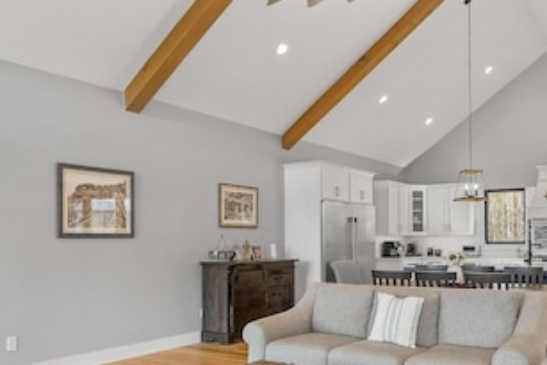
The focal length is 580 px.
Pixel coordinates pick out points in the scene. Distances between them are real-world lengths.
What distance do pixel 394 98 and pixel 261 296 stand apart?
12.8 ft

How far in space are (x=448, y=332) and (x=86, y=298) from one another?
3.43 meters

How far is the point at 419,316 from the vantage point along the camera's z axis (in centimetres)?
398

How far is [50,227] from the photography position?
5393 millimetres

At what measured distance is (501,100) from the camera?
10.2 metres

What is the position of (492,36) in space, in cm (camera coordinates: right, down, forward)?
(327, -215, 859)

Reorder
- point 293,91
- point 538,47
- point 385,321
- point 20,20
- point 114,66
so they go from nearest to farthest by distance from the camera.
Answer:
point 385,321
point 20,20
point 114,66
point 293,91
point 538,47

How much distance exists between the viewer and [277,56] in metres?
6.78

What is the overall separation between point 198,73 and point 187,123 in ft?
2.11

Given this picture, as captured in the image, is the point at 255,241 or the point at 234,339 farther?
the point at 255,241

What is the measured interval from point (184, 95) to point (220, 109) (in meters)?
0.62

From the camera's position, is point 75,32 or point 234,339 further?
point 234,339

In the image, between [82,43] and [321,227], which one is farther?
[321,227]

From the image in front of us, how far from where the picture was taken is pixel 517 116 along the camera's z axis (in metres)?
10.0

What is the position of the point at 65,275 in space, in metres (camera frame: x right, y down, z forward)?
(-1.87, 0.86, 5.46)

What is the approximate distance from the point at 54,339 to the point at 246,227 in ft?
9.40

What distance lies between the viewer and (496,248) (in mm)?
9911

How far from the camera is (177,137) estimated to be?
667 cm

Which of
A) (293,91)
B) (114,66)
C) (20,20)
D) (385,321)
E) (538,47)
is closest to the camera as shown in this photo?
(385,321)

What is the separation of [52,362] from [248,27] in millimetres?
3721

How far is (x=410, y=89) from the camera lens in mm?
8959

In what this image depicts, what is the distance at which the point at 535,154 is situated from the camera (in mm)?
9732

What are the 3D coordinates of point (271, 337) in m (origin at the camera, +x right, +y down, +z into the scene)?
(-0.01, 1.14, 4.18)
